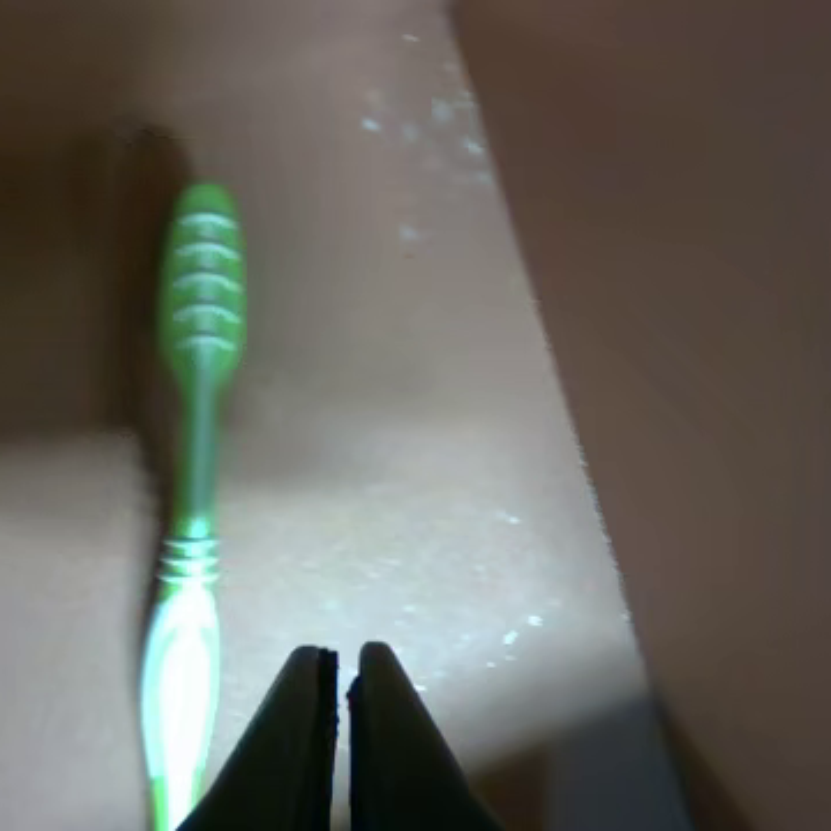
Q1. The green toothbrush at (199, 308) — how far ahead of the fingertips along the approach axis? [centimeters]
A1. around 4cm

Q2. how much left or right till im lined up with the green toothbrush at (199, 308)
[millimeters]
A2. left by 19mm

